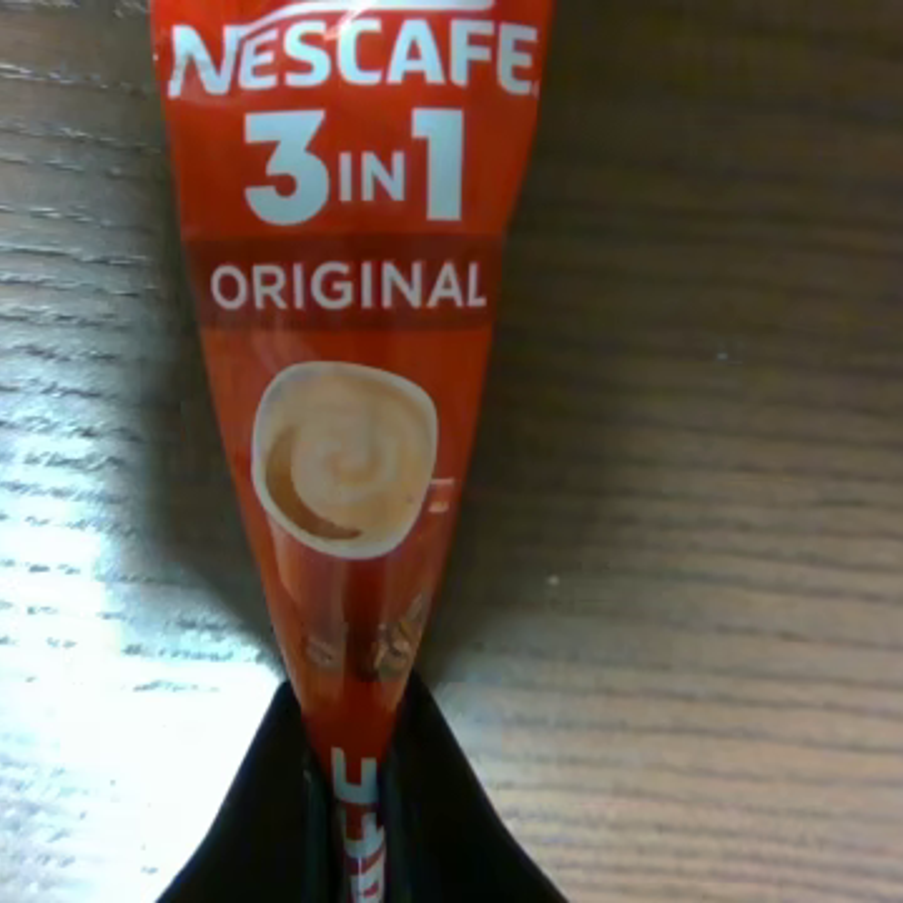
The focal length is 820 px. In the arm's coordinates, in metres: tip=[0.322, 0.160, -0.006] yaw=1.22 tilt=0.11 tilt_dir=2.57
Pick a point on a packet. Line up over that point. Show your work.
Packet: at (349, 104)
Where the gripper would land: (332, 747)
Offset right in the picture ≈ 0.001 m
Offset up in the picture ≈ 0.068 m
Picture right, in the arm's axes = (cos(yaw), sin(yaw)) = (cos(1.22), sin(1.22)) = (0.344, 0.939)
Picture up, in the arm's axes = (-sin(yaw), cos(yaw)) = (-0.939, 0.344)
Move = offset right × picture right + offset up × picture up = 0.001 × (0.344, 0.939) + 0.068 × (-0.939, 0.344) = (-0.064, 0.024) m
Goal = tip + move = (0.322, 0.160) + (-0.064, 0.024) = (0.258, 0.184) m
Length of the move = √((-0.064)² + 0.024²) = 0.068 m
Lined up before the move (within 0.02 m)? 0.068 ≥ 0.02, so no
